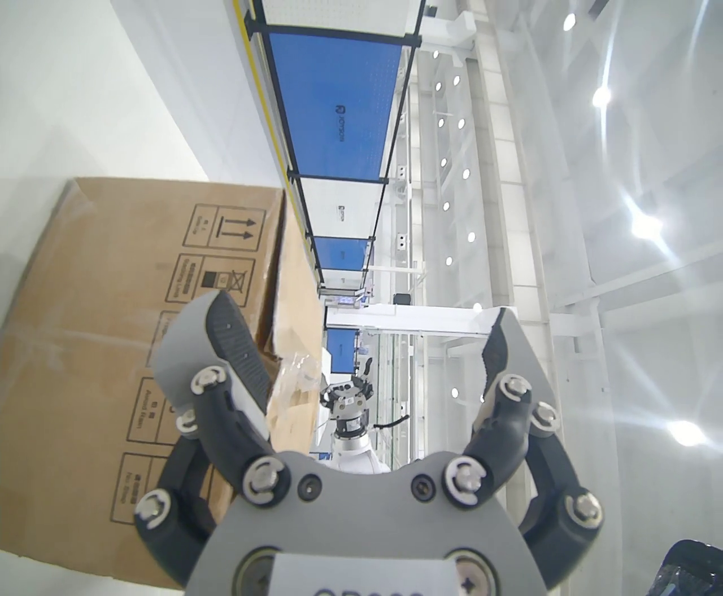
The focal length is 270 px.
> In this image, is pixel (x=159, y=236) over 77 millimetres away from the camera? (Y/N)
Y
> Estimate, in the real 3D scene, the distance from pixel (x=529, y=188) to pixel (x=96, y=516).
My estimate is 6858 millimetres.
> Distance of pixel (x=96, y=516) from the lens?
Roughly 126 millimetres.
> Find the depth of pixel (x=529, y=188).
Depth: 5526 millimetres.
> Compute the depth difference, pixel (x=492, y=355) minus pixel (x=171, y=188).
Around -99 millimetres, I think.
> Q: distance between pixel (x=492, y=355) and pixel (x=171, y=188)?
Roughly 251 millimetres in a straight line.
